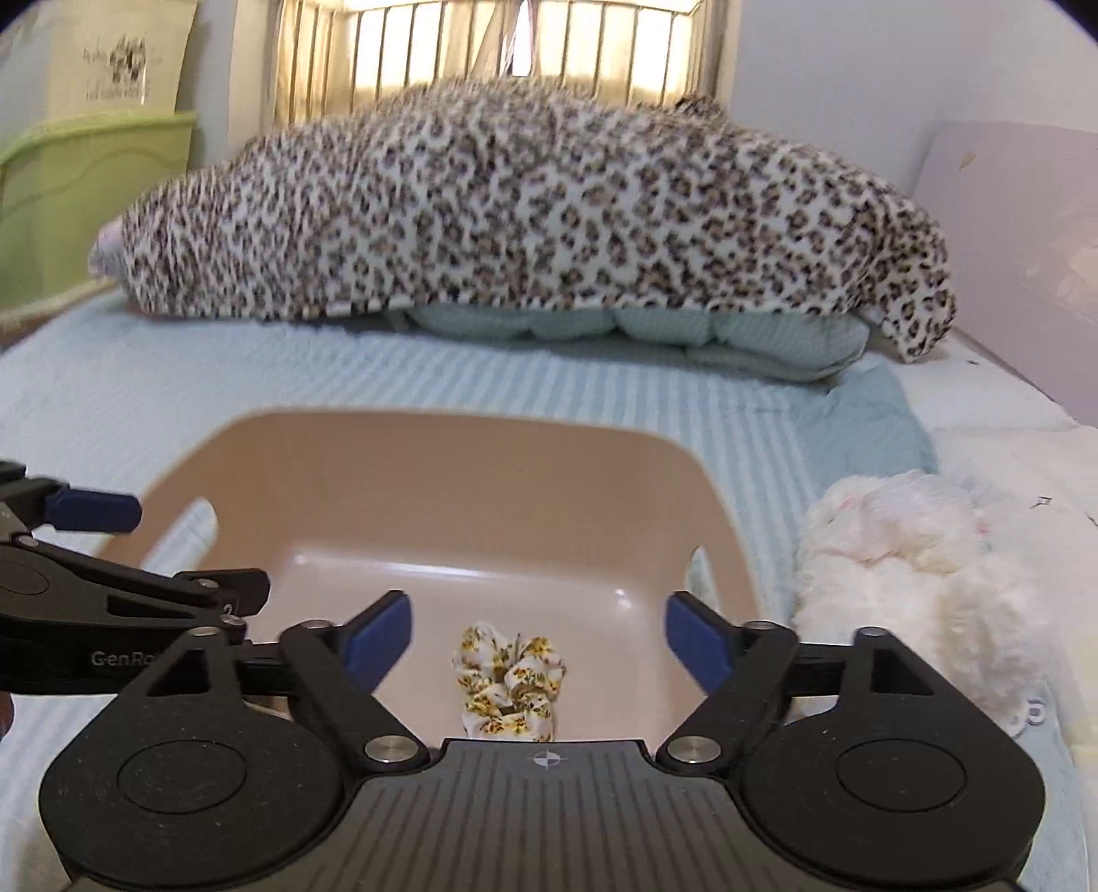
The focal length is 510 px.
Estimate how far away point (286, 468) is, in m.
0.314
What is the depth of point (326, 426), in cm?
30.2
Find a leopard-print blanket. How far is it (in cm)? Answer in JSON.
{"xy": [536, 205], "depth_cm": 57.5}
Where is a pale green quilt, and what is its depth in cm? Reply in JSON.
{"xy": [687, 329], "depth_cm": 68.4}
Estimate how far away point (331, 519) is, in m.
0.338
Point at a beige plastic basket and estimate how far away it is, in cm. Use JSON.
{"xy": [440, 445], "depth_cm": 30.5}
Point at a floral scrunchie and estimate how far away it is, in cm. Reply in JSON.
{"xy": [510, 680], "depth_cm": 25.4}
